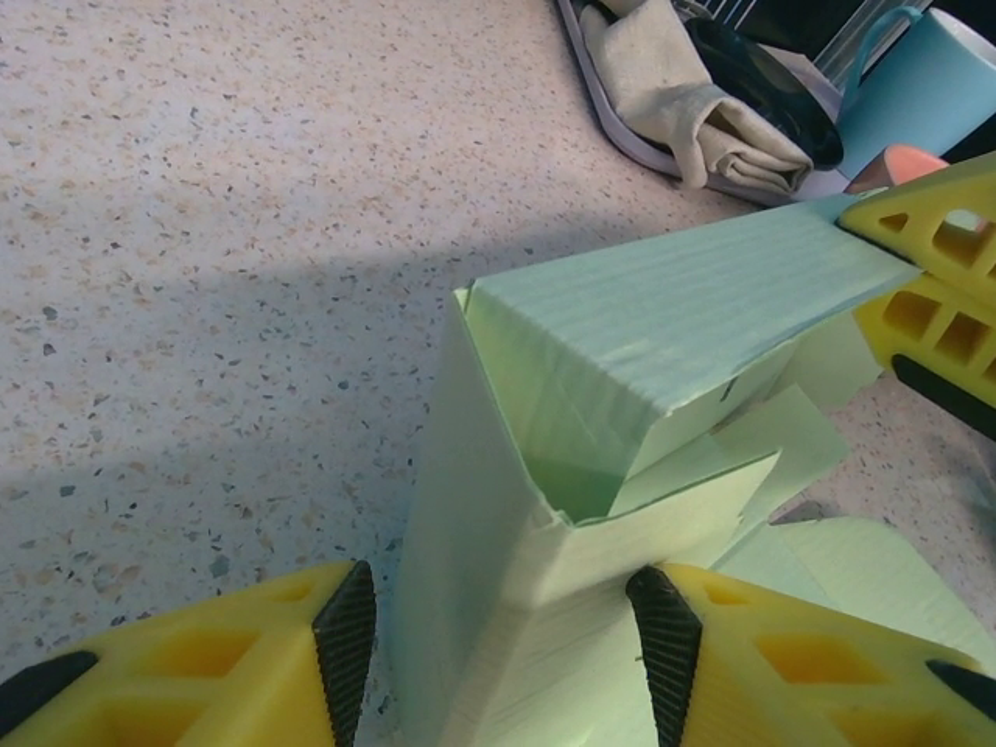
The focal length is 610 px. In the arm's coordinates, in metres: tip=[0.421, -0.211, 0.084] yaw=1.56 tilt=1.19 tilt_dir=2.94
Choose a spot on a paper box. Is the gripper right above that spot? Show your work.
Paper box: pixel (624, 420)
Spot straight below the gripper: (506, 595)
Offset right in the image ≈ 0.003 m
Offset up in the image ≈ 0.014 m
Image right, in the arm's axes = (cos(yaw), sin(yaw)) = (cos(1.56), sin(1.56)) = (0.011, 1.000)
Image up, in the arm's axes = (-sin(yaw), cos(yaw)) = (-1.000, 0.011)
Move = offset right · image right + offset up · image up = 0.003 · (0.011, 1.000) + 0.014 · (-1.000, 0.011) = (-0.014, 0.003) m
New position = tip + move = (0.421, -0.211) + (-0.014, 0.003) = (0.407, -0.208) m
Distance to move = √((-0.014)² + 0.003²) = 0.014 m
Lined up (within 0.02 m)? 0.014 < 0.02, so yes
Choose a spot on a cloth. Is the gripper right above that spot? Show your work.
Cloth: pixel (662, 92)
Spot straight below the gripper: (506, 595)
Offset right in the image ≈ 0.106 m
Offset up in the image ≈ 0.296 m
Image right, in the arm's axes = (cos(yaw), sin(yaw)) = (cos(1.56), sin(1.56)) = (0.011, 1.000)
Image up, in the arm's axes = (-sin(yaw), cos(yaw)) = (-1.000, 0.011)
Move = offset right · image right + offset up · image up = 0.106 · (0.011, 1.000) + 0.296 · (-1.000, 0.011) = (-0.295, 0.109) m
New position = tip + move = (0.421, -0.211) + (-0.295, 0.109) = (0.126, -0.102) m
Distance to move = √((-0.295)² + 0.109²) = 0.314 m
Lined up (within 0.02 m)? 0.314 ≥ 0.02, so no
